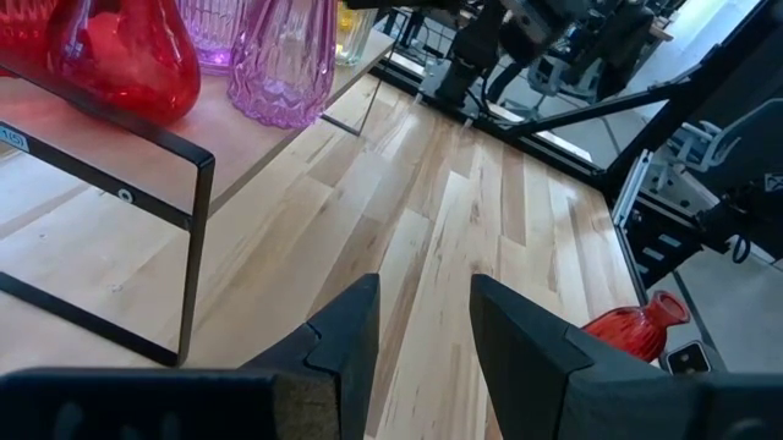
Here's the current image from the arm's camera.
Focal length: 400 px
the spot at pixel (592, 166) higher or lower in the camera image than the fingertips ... higher
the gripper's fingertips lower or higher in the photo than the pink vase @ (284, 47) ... lower
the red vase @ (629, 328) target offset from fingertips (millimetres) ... right by 226, down by 179 and forward by 241
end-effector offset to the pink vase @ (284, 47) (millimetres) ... left by 82, up by 76 and forward by 182
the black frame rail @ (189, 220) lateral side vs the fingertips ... left
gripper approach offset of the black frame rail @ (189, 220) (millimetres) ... 82
